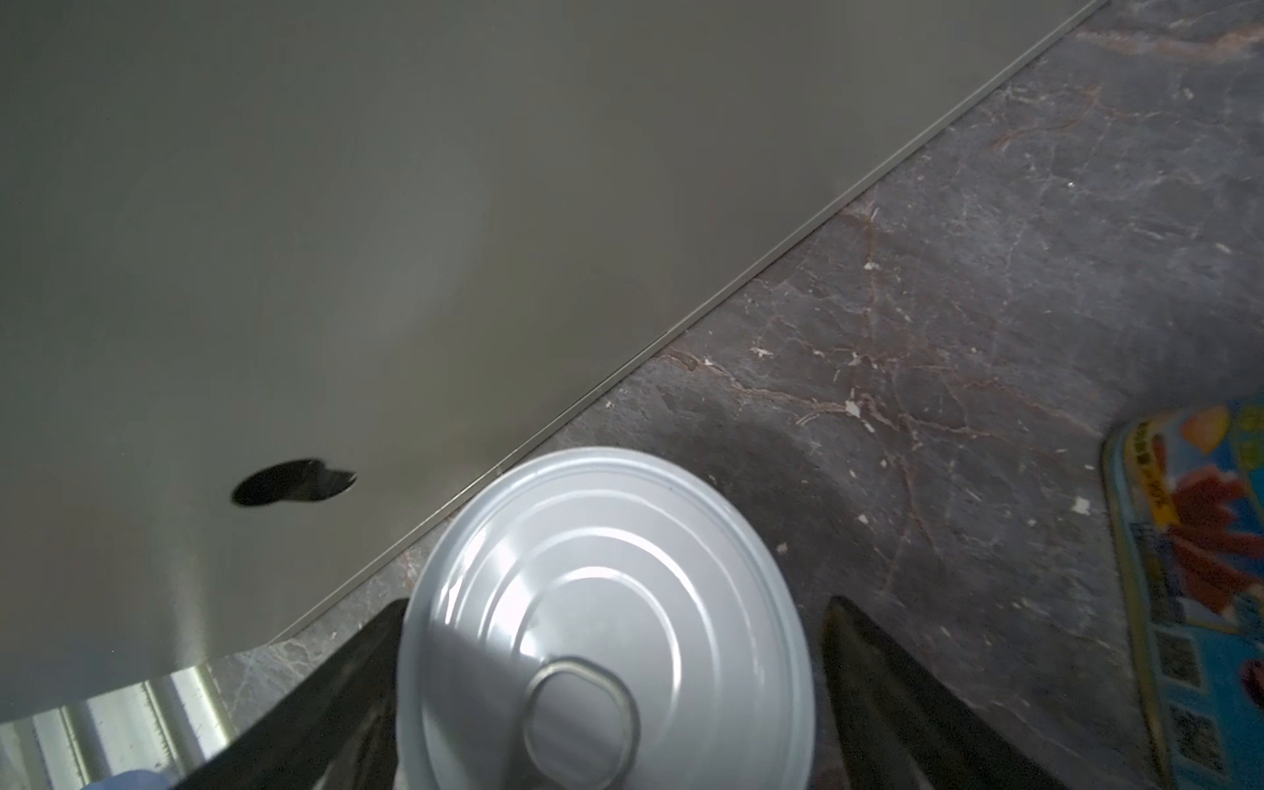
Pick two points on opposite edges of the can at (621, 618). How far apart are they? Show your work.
Actual size ≈ 7.1 cm
Endpoints: (405, 618), (798, 618)
Apparent size = 798 − 405 = 393 px
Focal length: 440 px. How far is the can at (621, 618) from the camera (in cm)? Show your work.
Depth = focal length × actual size ÷ apparent size = 440 × 7.1 ÷ 393 = 7.9 cm
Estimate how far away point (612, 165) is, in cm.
7.9
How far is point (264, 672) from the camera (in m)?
0.149
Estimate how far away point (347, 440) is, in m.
0.091
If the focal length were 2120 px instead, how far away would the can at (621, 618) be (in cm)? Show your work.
Depth = focal length × actual size ÷ apparent size = 2120 × 7.1 ÷ 393 = 38.3 cm
